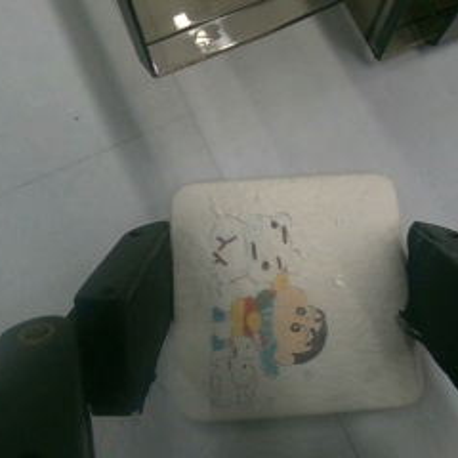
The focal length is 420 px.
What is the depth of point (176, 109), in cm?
11.8
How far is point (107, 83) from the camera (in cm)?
12.0
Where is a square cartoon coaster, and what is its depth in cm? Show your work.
Position in the image: (289, 346)
Edges: (282, 181), (295, 415)
Apparent span = √((295 - 282)² + (415 - 181)²) = 234 px
Real span ≈ 5.0 cm
Distance from the camera = focal length × real span / apparent span = 420 × 5.0 / 234 = 9.0 cm
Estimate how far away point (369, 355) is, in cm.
8.6
